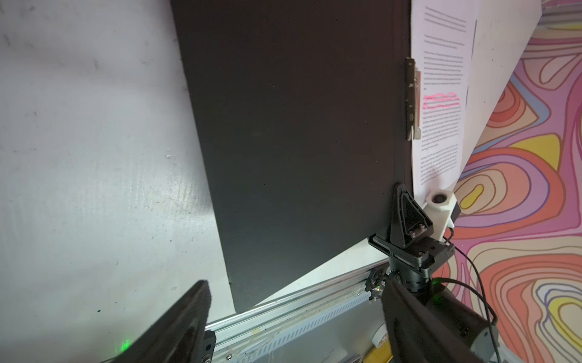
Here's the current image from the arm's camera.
Q1. What's the hand-relative offset to the black cover at pixel [294, 70]?
A: 4 mm to the right, then 88 mm down, then 132 mm forward
B: 4 mm to the right, then 88 mm up, then 132 mm forward
A1. B: 4 mm to the right, then 88 mm up, then 132 mm forward

